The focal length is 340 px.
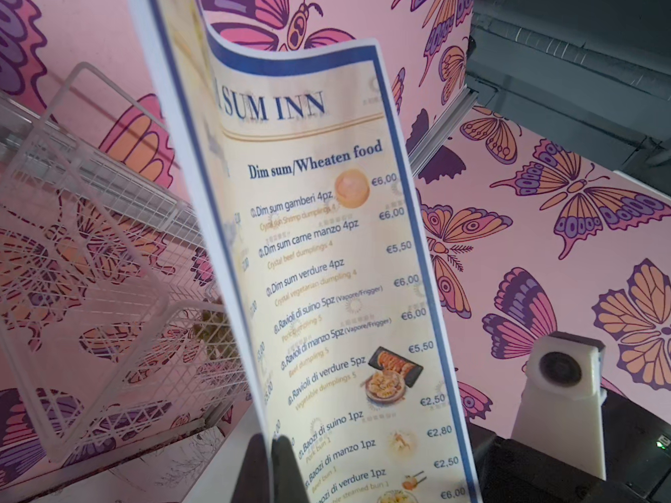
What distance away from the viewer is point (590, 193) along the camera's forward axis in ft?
2.533

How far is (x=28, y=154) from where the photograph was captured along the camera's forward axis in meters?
0.165

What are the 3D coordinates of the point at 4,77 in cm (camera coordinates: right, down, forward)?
(-19.6, -9.8, 17.1)

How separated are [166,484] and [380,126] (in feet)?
2.165

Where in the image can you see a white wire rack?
[97, 302]

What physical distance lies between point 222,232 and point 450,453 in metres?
0.151

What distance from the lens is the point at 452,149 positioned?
849 millimetres

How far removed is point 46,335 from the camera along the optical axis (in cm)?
29.1

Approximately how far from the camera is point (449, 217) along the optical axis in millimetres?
813

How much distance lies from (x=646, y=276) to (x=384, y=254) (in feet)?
2.546

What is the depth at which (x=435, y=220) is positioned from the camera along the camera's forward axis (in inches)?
32.17

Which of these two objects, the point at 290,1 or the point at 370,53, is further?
the point at 290,1

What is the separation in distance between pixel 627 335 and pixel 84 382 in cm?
88.4

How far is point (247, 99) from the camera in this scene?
0.374 ft

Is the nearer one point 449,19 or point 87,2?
point 87,2

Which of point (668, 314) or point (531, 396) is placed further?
point (668, 314)

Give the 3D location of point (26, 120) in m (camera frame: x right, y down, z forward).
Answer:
(-0.168, -0.068, 0.159)

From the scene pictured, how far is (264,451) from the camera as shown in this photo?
82 millimetres
